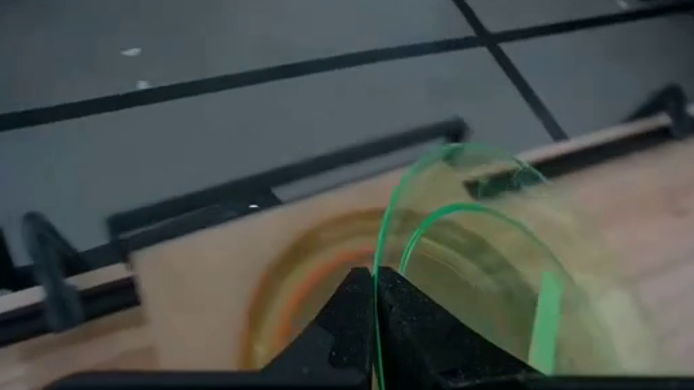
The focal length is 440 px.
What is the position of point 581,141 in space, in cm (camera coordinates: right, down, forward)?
(26.9, -6.0, 50.6)

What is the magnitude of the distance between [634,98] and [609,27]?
48.4 cm

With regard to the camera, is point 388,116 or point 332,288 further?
point 388,116

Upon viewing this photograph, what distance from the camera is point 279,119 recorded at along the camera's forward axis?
1.486 m

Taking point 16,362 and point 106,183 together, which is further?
point 106,183

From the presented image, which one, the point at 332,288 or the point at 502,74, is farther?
the point at 502,74

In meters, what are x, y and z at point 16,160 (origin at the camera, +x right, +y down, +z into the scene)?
(-0.953, -0.099, 1.231)

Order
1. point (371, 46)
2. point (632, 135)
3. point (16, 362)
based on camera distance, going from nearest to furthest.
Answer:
point (16, 362) → point (632, 135) → point (371, 46)

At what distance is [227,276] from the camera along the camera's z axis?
0.216 meters

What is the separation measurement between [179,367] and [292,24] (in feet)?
5.711

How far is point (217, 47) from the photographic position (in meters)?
1.606

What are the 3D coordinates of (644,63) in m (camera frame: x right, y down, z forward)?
(1.427, -0.627, 2.129)

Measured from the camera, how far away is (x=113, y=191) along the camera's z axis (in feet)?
4.033

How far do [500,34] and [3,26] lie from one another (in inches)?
78.20

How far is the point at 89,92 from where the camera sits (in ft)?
4.601

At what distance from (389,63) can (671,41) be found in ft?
5.173

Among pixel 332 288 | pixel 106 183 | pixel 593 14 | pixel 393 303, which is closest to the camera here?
pixel 393 303

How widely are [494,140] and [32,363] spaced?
1604 mm

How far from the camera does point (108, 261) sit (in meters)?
0.354

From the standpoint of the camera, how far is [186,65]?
5.036 ft

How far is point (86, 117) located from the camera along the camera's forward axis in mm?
1347

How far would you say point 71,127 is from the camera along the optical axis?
132.0 cm

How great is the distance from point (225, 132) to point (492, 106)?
104.6 cm
